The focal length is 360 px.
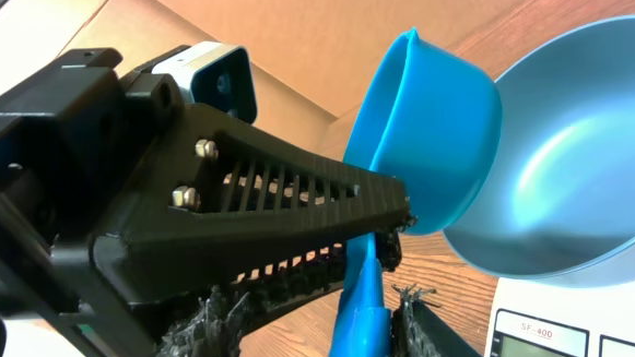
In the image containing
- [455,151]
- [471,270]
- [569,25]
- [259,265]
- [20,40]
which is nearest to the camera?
[259,265]

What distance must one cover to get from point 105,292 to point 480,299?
1.041 feet

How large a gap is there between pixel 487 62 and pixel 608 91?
26.3 cm

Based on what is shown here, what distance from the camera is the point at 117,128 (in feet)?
0.322

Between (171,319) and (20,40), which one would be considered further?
(20,40)

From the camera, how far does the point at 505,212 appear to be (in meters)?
0.276

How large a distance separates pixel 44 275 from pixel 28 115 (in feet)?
0.120

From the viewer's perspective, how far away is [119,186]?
3.50 inches

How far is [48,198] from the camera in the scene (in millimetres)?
80

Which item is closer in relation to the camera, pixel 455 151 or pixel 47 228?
pixel 47 228

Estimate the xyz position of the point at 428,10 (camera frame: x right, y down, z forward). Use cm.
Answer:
(17.4, -26.2, 55.0)

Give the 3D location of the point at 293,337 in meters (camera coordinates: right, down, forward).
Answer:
(-0.040, 0.272, 0.600)

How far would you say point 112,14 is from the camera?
0.882m

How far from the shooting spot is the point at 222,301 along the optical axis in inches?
3.26

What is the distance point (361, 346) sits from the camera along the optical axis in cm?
7.7

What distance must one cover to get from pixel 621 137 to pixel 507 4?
341 mm

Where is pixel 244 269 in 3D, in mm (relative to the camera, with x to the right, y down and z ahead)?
(-18, 23, 89)

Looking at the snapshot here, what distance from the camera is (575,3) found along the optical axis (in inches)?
15.02

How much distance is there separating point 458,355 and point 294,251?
0.045 m

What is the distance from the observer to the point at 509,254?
0.241 metres

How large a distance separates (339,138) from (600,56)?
2.172 feet

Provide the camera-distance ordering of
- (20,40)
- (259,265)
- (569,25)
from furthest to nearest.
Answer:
(20,40) → (569,25) → (259,265)

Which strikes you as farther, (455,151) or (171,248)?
(455,151)
